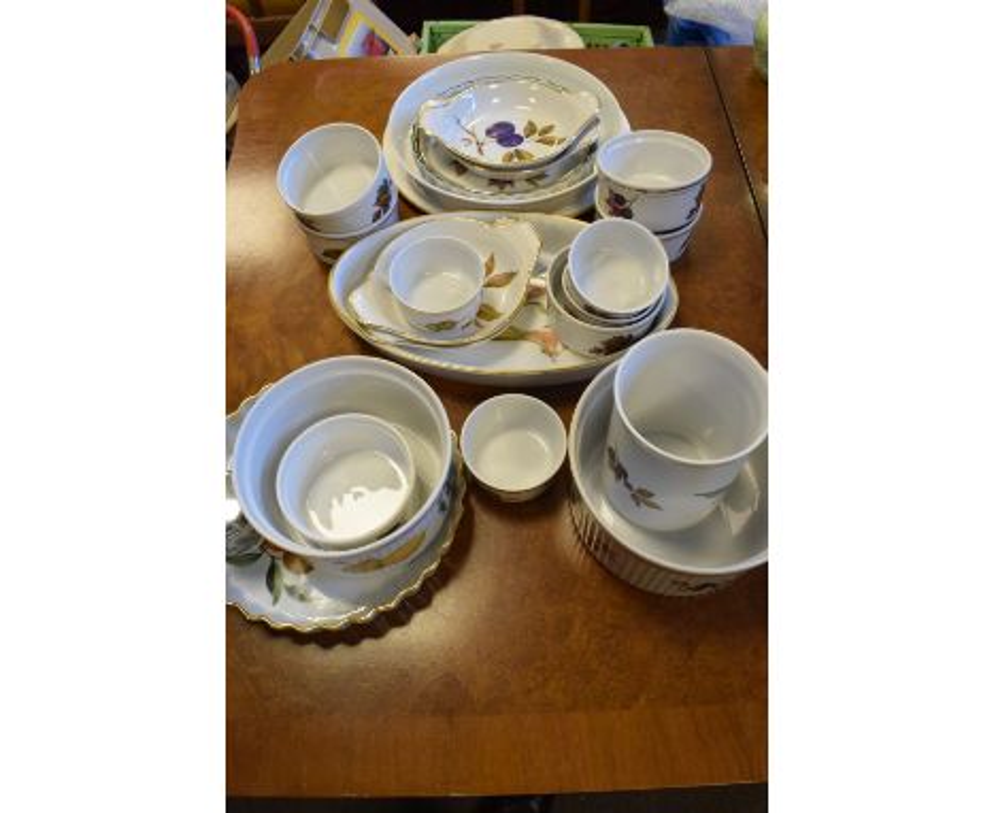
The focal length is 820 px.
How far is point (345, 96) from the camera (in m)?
1.00
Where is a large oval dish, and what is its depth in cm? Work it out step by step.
Position in the image: (490, 352)
Edges: (328, 284), (665, 326)
Span in pixels = √((665 - 328)² + (326 - 284)²) = 340 px
True span ≈ 31.0 cm
Distance from the camera = focal length × true span / span in pixels = 820 × 31.0 / 340 = 74.8 cm
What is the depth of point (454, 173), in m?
0.88
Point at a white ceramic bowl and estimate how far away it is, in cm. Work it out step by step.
Position in the image: (341, 399)
Edges: (235, 445), (450, 458)
Span in pixels = √((450 - 235)² + (458 - 445)²) = 215 px
True span ≈ 17.5 cm
Distance from the camera = focal length × true span / span in pixels = 820 × 17.5 / 215 = 66.7 cm
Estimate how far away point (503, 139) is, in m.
0.92
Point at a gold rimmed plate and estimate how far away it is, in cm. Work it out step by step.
Position in the image: (324, 594)
Edges: (226, 575), (441, 558)
Span in pixels = √((441 - 226)² + (575 - 558)²) = 216 px
True span ≈ 16.9 cm
Distance from the camera = focal length × true span / span in pixels = 820 × 16.9 / 216 = 64.2 cm
